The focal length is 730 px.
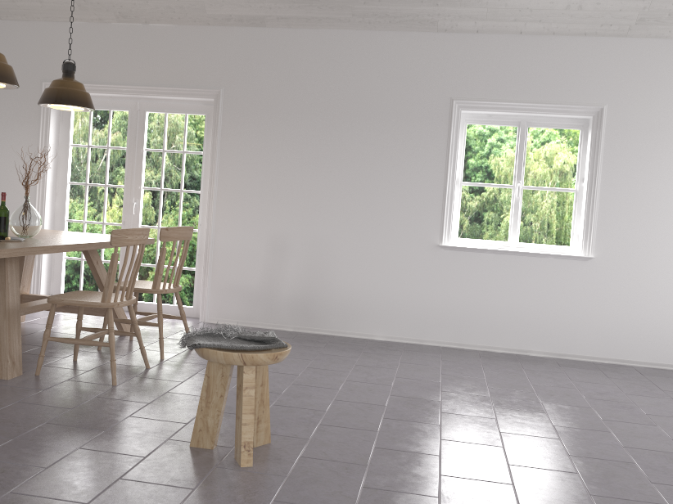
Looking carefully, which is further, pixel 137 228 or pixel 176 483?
pixel 137 228

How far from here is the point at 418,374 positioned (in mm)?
5047

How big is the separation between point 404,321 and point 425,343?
248mm

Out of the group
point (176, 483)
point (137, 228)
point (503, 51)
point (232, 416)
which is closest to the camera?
point (176, 483)

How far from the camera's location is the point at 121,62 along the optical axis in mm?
6503

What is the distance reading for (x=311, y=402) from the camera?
4.11 meters

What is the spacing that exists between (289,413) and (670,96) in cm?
411

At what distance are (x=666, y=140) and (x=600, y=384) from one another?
2.10 metres

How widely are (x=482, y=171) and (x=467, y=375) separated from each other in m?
1.99

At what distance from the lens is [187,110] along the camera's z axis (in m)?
6.64

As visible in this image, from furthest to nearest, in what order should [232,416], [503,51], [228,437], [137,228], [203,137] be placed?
[203,137] > [503,51] > [137,228] > [232,416] > [228,437]

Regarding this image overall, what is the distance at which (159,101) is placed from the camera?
6.68 meters

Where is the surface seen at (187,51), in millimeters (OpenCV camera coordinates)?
(-1326, -1793, 6408)

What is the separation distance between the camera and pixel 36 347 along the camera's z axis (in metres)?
4.95

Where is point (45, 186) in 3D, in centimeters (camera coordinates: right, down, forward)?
(-272, -61, 670)

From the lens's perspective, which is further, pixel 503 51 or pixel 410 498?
pixel 503 51

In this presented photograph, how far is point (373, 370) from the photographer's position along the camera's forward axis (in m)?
5.06

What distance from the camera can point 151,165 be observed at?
6733mm

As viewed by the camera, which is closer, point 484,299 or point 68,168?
point 484,299

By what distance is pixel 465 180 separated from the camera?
249 inches

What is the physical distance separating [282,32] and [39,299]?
3019 millimetres

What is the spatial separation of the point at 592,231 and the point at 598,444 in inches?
103

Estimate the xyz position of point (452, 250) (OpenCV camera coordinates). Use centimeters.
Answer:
(98, -1, 616)
